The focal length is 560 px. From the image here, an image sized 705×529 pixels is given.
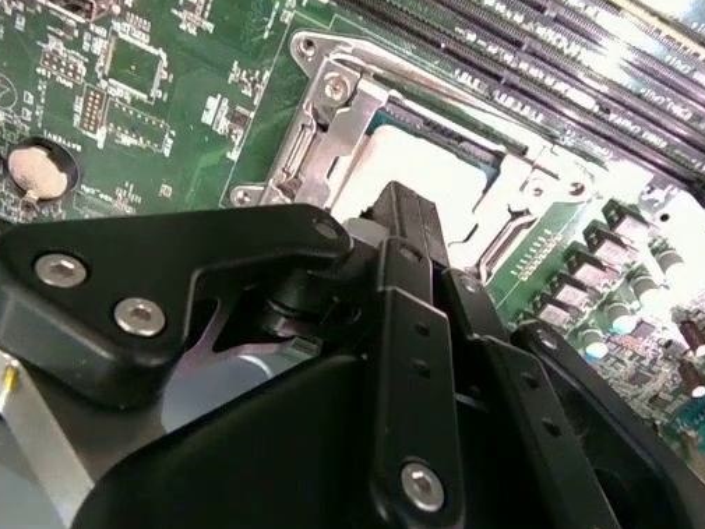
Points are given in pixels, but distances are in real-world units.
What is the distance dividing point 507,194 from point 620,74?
0.152ft

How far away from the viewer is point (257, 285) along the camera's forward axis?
4.22 inches

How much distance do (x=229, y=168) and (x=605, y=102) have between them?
11.8cm

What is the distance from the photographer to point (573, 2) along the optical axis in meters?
0.14

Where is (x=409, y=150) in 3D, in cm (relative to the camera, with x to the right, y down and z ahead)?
(1.7, -3.5, 16.6)

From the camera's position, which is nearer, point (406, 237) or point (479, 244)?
point (406, 237)

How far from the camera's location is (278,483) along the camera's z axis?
2.59 inches

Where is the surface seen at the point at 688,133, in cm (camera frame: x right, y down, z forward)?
(9.8, -3.8, 15.8)

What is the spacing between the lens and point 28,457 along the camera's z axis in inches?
2.96

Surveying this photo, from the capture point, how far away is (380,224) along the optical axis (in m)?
0.15

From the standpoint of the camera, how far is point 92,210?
0.20 m

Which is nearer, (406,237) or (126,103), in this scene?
(406,237)

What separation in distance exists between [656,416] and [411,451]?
0.21m

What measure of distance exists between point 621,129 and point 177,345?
145mm

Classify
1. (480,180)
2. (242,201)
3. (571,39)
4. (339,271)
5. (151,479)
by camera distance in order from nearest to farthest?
(151,479) < (339,271) < (571,39) < (480,180) < (242,201)

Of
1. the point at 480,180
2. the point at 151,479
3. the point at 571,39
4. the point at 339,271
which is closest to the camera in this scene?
the point at 151,479

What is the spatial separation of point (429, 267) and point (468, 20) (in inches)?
2.86

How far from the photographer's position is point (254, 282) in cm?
10.3

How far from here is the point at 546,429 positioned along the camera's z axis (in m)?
0.09

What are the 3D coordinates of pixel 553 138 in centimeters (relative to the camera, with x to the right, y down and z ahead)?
(6.1, -3.8, 16.7)

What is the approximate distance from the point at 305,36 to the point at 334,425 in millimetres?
118

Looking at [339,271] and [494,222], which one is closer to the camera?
[339,271]

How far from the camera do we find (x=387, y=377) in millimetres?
79
